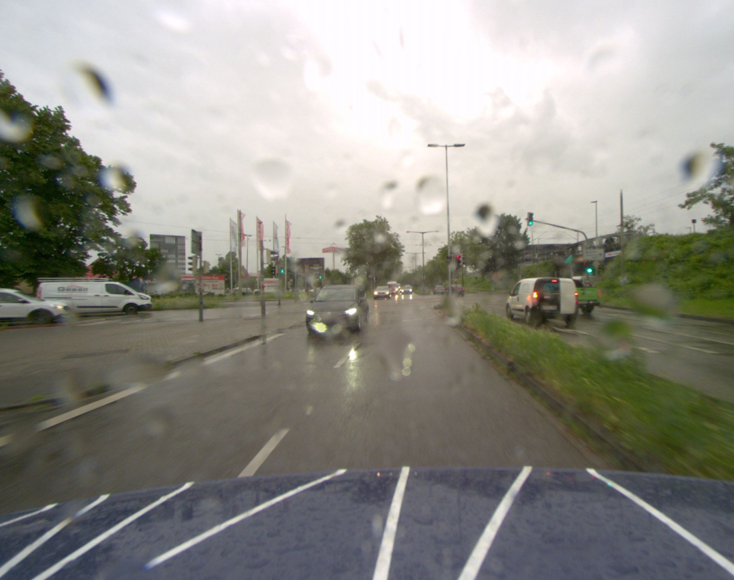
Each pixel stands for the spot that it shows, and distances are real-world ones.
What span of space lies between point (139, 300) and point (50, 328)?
5221 mm

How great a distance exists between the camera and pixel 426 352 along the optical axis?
8.81m

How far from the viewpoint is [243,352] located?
33.1 ft

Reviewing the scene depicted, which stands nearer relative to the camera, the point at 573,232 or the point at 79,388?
the point at 79,388

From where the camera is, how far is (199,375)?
7.54 meters

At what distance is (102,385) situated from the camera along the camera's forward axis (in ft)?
22.8

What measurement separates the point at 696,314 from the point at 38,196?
52494mm

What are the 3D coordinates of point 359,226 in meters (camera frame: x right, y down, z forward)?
(-0.90, -10.81, 61.29)

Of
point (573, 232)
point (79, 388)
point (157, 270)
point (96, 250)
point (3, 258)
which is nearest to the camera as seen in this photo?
point (79, 388)

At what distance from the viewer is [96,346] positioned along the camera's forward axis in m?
12.0

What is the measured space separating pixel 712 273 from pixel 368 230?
148 feet

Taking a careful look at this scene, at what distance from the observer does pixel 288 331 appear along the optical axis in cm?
1457

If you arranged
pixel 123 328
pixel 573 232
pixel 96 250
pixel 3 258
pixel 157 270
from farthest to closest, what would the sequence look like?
pixel 157 270 > pixel 96 250 > pixel 3 258 > pixel 573 232 > pixel 123 328

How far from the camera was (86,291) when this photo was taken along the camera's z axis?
2160 cm

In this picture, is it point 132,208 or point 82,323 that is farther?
point 132,208

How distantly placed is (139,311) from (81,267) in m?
29.8

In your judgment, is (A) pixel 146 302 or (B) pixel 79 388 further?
(A) pixel 146 302

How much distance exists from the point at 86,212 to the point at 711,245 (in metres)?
61.6

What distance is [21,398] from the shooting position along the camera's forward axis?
6.40m

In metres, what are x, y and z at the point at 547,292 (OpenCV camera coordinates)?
(6.24, 0.08, 11.73)

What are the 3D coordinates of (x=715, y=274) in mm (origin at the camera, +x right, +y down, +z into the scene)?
(25304, -1124, 23380)

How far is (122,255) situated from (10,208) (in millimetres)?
15467

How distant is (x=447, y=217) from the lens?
22.2 m
